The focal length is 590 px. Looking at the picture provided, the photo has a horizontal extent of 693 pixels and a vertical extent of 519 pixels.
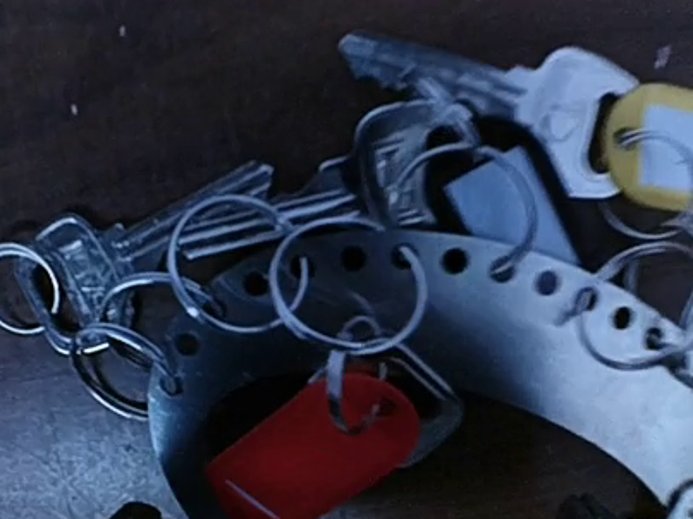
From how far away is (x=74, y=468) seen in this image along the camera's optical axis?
0.110 m

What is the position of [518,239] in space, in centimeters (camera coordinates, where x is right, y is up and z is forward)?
(2.9, 0.3, 9.6)

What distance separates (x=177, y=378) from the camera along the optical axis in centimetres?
10.0

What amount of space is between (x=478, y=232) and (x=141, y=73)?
2.57 inches

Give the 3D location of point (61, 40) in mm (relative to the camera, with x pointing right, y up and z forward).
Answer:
(-54, 40, 95)

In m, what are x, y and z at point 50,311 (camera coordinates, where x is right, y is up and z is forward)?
(-0.057, -0.011, 0.103)

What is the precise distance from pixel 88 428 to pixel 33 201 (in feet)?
0.153

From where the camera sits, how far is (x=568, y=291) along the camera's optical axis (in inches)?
3.76

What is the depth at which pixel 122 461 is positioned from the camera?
109 millimetres

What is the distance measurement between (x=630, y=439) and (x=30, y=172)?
126 mm

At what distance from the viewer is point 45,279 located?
10.2cm

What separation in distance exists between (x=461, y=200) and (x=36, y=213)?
0.078 m

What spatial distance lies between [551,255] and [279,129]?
51 mm

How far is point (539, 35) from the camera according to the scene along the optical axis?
94 mm

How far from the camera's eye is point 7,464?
0.363 feet

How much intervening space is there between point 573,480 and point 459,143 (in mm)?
71

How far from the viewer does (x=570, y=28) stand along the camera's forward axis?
9.4 cm

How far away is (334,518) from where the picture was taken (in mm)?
110
